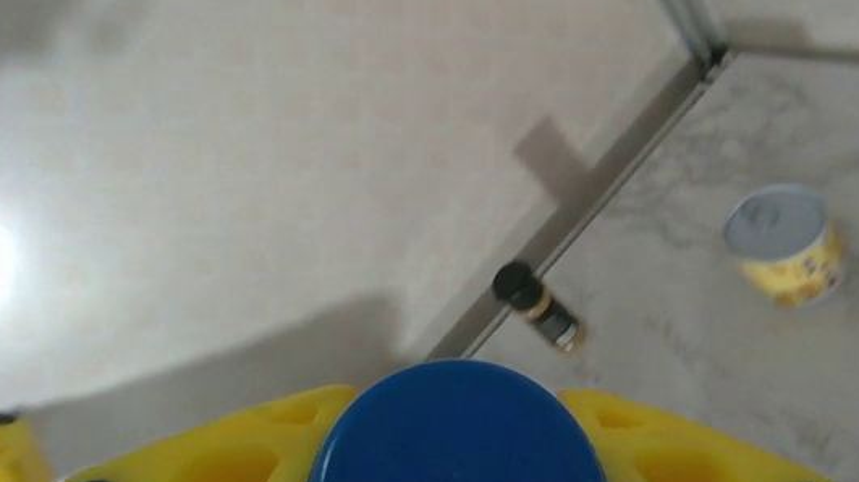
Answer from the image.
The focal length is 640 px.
1. Is the yellow-labelled tin @ 782,233 less or more of a hazard to an arm working on the left side of the view than to one on the right?
less
2. If this scene were split into depth-ordered layers for compositing, would the layer for the dark vial @ 515,285 sit above the layer for the blue cap @ 455,460?
no
